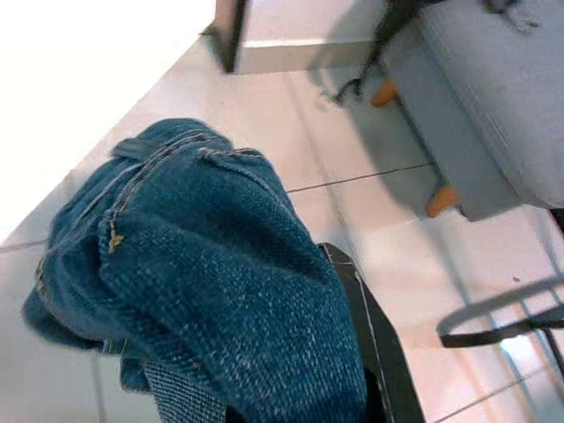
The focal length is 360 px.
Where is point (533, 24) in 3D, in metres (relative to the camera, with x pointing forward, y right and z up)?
(0.686, 0.477, 0.357)

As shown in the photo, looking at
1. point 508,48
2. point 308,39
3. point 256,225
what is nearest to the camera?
point 256,225

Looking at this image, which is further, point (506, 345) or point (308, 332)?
point (506, 345)

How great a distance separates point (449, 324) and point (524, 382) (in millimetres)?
218

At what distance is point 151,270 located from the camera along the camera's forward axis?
0.206 ft

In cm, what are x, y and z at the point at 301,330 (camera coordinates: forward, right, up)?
(6.2, 0.3, -2.1)

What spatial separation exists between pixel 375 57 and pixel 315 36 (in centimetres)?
19.4

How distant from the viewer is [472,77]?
2.140 ft

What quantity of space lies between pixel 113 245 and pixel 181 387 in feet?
0.099

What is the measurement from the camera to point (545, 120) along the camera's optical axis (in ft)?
1.994

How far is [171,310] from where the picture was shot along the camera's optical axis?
0.198 feet

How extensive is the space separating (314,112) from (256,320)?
948 millimetres

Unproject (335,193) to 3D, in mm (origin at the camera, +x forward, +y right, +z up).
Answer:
(882, 124, 43)

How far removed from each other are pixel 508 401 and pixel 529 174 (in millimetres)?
551

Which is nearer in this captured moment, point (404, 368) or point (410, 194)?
point (404, 368)

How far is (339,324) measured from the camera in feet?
0.215

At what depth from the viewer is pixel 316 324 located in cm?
6.3

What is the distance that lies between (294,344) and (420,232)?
0.910 meters

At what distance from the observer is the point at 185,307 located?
6.1 cm

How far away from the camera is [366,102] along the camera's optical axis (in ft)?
3.336

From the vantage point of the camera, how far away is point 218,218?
0.085 m

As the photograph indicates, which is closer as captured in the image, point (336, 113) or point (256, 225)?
point (256, 225)

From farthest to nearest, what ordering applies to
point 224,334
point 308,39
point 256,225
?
point 308,39 > point 256,225 > point 224,334
